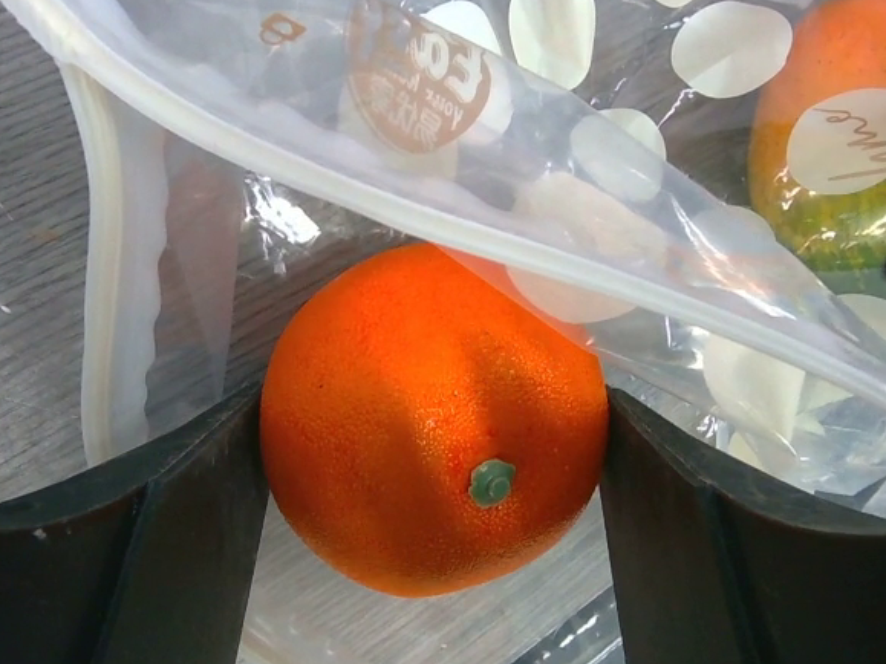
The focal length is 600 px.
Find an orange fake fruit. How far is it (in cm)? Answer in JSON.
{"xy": [436, 421], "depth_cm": 10.7}
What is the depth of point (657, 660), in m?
0.103
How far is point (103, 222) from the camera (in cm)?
12.9
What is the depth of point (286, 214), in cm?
14.4
